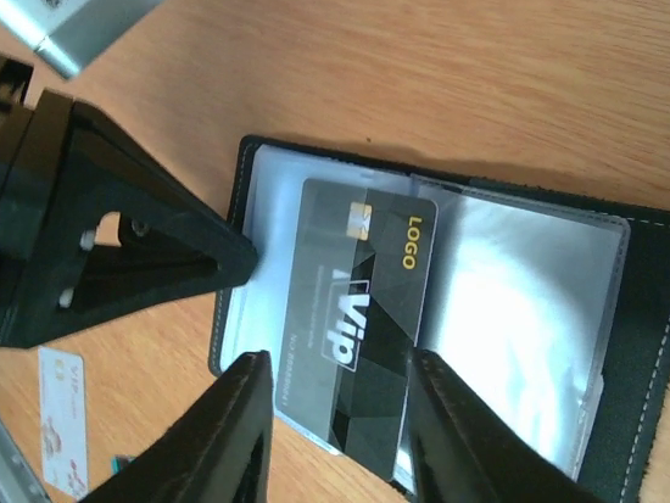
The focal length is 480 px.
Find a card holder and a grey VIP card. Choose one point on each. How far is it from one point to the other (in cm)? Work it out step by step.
Card holder: pixel (665, 250), depth ≈ 11.4 cm
Grey VIP card: pixel (362, 252), depth ≈ 15.0 cm
Difference across the image ≈ 7.1 cm
Depth difference = 15.0 - 11.4 = 3.6 cm
Distance = √(difference across the image² + depth difference²) = √(7.1² + 3.6²) = 8.0 cm
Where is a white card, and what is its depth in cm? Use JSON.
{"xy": [62, 375], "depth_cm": 28.7}
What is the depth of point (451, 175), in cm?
14.3
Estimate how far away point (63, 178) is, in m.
0.12
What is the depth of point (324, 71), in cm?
17.6
